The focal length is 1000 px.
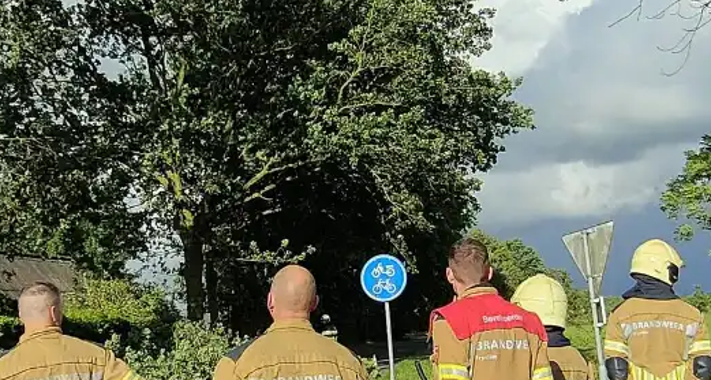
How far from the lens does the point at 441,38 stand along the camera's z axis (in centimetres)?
2557

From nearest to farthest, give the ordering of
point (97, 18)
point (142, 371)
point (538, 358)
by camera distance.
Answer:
point (538, 358) < point (142, 371) < point (97, 18)

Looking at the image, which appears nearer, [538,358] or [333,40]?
[538,358]

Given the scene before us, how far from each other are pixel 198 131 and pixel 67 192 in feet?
10.5

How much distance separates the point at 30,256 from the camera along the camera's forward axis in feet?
75.6

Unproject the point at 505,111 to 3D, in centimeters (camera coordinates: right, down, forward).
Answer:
(399, -210, 2779)

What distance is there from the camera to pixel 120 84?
22.5m

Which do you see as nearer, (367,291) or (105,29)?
(367,291)

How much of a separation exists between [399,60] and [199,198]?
18.1 ft

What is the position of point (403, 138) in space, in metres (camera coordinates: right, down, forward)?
(1.00, -1.10, 22.04)

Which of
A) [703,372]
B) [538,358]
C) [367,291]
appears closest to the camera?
[538,358]

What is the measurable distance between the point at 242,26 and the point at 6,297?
7933 millimetres

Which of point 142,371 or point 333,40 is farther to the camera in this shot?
point 333,40

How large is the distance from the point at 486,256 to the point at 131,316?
22042mm

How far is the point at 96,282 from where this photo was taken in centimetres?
2673

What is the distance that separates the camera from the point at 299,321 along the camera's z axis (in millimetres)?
4158

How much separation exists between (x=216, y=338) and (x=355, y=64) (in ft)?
23.3

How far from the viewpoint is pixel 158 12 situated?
2045cm

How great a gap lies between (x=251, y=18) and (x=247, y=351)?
1960cm

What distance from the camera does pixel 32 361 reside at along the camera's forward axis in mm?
4522

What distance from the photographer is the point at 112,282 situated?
26.7 meters

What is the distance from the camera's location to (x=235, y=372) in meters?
4.04

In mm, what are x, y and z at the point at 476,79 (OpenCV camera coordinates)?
(3134, -2872, 27027)
